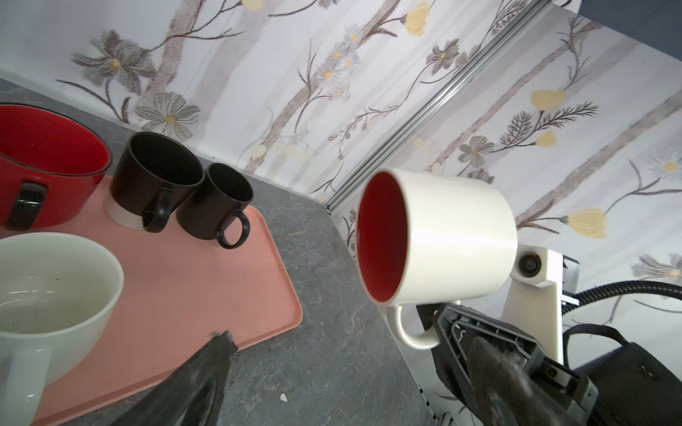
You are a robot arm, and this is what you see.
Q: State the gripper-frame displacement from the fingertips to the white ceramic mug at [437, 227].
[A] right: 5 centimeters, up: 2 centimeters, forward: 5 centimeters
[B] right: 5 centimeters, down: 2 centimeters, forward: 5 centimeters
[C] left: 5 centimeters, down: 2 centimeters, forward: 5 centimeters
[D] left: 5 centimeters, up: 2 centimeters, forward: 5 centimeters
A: A
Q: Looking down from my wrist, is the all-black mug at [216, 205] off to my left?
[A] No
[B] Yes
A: B
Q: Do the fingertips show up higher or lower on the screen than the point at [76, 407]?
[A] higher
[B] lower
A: A
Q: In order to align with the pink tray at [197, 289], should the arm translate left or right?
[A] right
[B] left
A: B
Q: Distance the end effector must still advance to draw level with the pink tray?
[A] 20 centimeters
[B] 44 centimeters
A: A
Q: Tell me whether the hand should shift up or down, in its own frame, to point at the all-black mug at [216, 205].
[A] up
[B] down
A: B
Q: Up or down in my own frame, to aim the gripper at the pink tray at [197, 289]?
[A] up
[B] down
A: B
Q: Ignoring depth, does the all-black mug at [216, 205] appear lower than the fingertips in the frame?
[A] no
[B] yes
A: A
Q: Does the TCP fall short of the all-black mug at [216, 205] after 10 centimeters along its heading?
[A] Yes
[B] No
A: A
